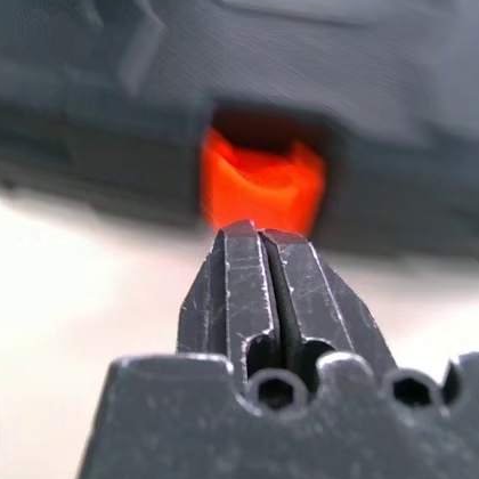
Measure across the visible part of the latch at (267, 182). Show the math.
Real size ≈ 3.3 cm
Edge pixels: (200, 178), (326, 186)
Apparent size = √((326 - 200)² + (186 - 178)²) = 126 px
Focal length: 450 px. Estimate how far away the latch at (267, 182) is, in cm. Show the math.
Depth = focal length × real size / apparent size = 450 × 3.3 / 126 = 11.8 cm
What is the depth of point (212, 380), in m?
0.048
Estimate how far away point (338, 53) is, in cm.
12.2
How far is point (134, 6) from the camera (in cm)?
12.9
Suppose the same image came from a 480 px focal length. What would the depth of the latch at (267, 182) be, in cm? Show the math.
Depth = focal length × real size / apparent size = 480 × 3.3 / 126 = 12.6 cm
